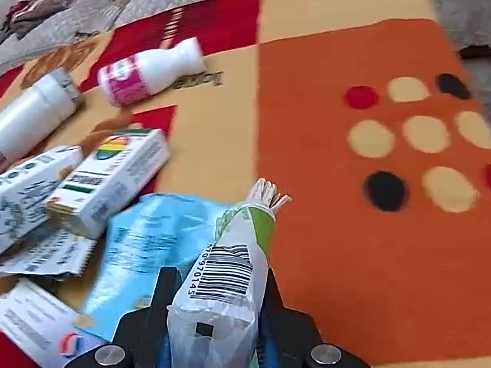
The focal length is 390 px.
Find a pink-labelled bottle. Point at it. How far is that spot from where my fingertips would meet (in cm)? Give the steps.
Where the fingertips would meet: pixel (211, 290), depth ≈ 12.9 cm
Pink-labelled bottle: pixel (148, 71), depth ≈ 39.0 cm
Forward = object depth - fingertip depth = 39.0 - 12.9 = 26.1 cm
Right of the fingertips ≈ -6.3 cm
Down from the fingertips ≈ -15.1 cm
Distance = sqrt(forward^2 + right^2 + down^2) = sqrt(26.1^2 + (-6.3)^2 + (-15.1)^2) = 30.8 cm
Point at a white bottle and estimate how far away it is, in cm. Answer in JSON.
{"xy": [15, 128], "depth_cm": 42.2}
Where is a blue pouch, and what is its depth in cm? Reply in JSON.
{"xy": [148, 245], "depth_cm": 24.4}
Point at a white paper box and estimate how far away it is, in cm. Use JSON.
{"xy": [43, 318], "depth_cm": 24.2}
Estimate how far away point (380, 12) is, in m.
0.362
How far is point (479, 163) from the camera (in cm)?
20.8
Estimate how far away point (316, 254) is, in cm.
22.0
